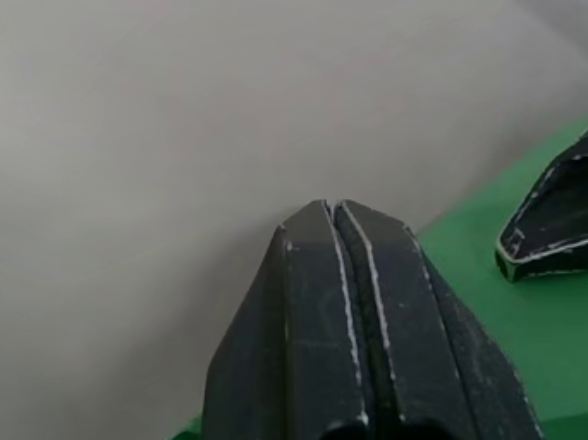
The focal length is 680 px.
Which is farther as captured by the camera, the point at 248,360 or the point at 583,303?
the point at 583,303

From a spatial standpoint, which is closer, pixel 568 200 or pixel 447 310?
pixel 447 310

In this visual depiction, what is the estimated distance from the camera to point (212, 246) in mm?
101

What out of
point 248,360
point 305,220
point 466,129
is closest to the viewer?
point 248,360

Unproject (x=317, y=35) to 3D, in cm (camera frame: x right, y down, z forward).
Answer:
(0.4, -3.5, 12.7)

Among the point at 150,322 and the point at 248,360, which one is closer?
the point at 248,360

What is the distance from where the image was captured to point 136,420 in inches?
3.40

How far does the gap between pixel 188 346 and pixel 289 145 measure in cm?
3.8

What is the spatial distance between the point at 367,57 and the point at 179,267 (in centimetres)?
5.7

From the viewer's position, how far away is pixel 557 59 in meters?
0.14

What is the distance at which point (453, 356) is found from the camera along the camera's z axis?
0.06 m

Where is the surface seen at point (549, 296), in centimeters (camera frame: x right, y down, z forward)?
(3.5, 1.0, 9.5)

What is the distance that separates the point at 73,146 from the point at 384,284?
57 mm

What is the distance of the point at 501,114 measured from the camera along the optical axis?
13.0cm

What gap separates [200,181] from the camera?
0.347 ft

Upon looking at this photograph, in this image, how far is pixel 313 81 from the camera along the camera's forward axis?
0.12 metres

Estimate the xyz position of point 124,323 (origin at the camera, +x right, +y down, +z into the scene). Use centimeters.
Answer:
(-2.3, 1.4, 9.2)

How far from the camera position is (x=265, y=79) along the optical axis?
0.12 metres

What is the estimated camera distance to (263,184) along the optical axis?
10.8 cm

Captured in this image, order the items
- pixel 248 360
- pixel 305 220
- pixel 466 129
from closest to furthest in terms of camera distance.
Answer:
pixel 248 360 < pixel 305 220 < pixel 466 129

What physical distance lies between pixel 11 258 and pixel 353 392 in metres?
0.06

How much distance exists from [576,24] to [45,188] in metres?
0.12
